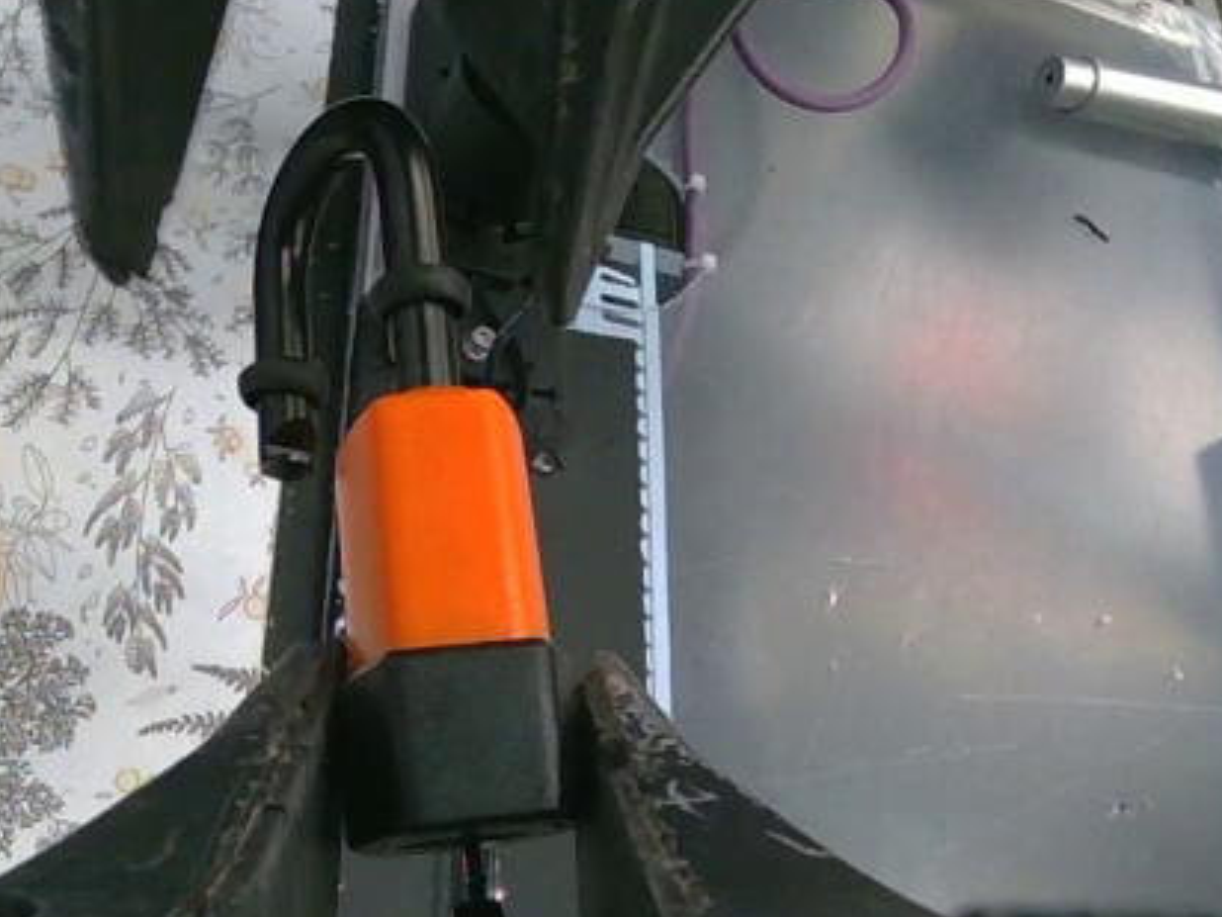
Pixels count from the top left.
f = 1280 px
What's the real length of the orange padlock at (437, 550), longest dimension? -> 2.5cm
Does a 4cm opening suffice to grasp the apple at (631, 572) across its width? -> Can't see any apple
